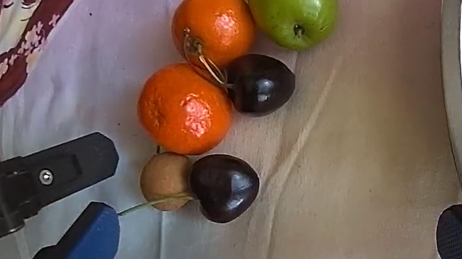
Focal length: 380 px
To pick up the tangerine located at [185, 113], how wide is it across in m? Round it. Format: JSON
Answer:
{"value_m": 0.04}
Measure how far the dark cherry located at [224, 183] and the tangerine located at [185, 113] are from each other. Report lengths in m. Round it. Format: JSON
Answer:
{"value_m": 0.03}
How far away does the tangerine located at [185, 113] sit from the point where this was shot in m? Round it. Format: JSON
Answer:
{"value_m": 0.15}
Need depth of the small brown fruit located at [165, 175] from the camera. Report lengths in m. Round it. Format: JSON
Answer:
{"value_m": 0.16}
Does the dark cherry located at [224, 183] stretch wider than 0.054 m? Format: JSON
Answer:
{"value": false}
